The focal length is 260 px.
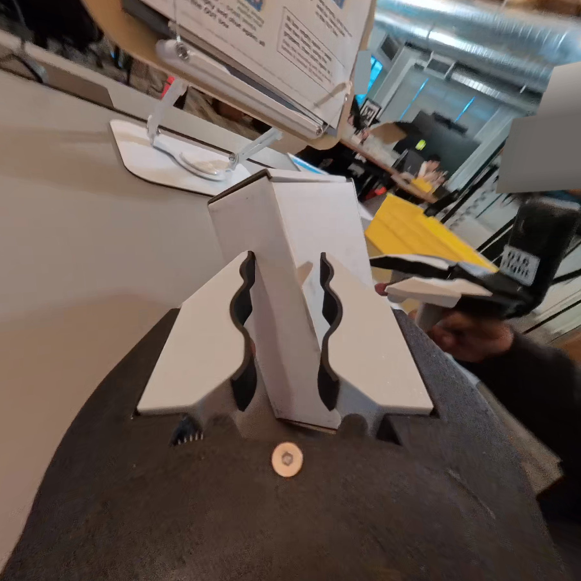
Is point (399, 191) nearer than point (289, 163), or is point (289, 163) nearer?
point (289, 163)

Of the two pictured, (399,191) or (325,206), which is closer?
(325,206)

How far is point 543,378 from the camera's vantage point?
31.6 cm

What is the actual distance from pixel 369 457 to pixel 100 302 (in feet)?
0.642

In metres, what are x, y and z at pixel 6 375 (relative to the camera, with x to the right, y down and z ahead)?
(-0.140, 0.041, 0.130)

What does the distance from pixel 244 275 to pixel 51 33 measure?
97.52 inches

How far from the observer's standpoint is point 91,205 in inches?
9.36

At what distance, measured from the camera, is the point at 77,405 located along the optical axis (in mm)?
136

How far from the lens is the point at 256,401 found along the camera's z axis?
0.189 metres

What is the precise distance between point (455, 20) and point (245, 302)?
21.374ft

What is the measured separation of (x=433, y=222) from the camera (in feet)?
2.239

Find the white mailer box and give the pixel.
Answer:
(283, 275)

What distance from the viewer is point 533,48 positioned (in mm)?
3460

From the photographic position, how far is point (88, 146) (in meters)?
0.300

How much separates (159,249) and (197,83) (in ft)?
0.576

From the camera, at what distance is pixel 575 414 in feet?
1.017

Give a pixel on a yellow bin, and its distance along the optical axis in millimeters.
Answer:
(417, 238), 525 millimeters

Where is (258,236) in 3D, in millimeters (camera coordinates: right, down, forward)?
(-18, -32, 145)

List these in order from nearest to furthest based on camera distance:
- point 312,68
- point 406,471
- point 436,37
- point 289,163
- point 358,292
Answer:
1. point 406,471
2. point 358,292
3. point 312,68
4. point 289,163
5. point 436,37
